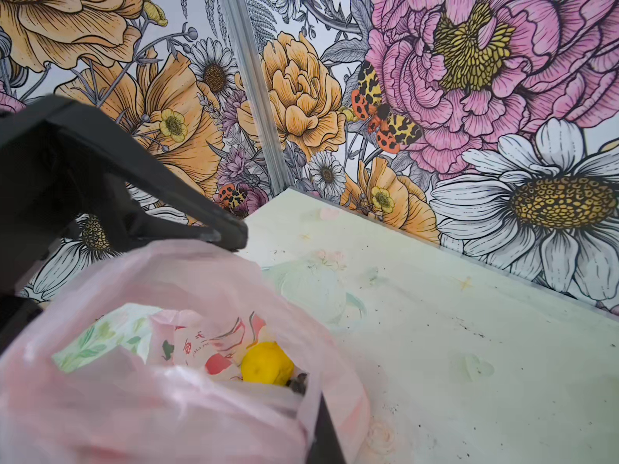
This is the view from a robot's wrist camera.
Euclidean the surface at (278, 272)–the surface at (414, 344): 282 millimetres
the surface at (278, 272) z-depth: 542 millimetres
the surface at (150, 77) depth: 538 millimetres
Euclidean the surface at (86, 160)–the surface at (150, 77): 564 millimetres
